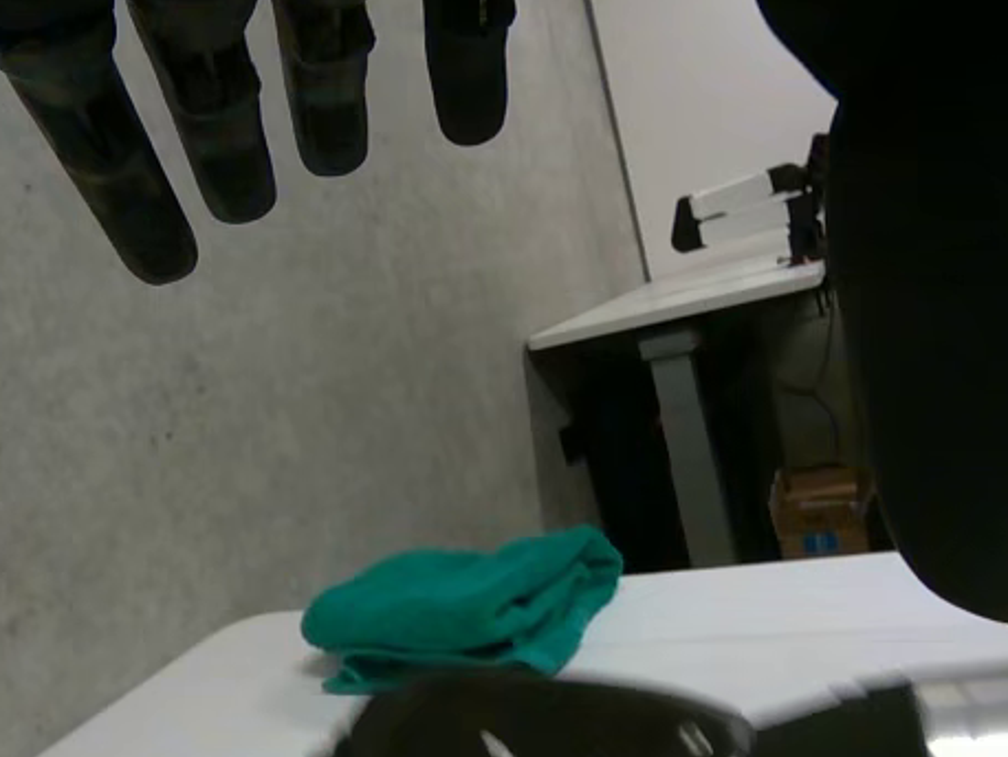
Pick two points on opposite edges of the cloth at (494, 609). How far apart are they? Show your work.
Actual span ≈ 24.5 cm
Edge pixels: (305, 637), (612, 593)
Apparent span = √((612 − 305)² + (637 − 593)²) = 310 px
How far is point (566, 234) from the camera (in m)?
2.10
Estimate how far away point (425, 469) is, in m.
1.35
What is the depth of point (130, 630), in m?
0.82
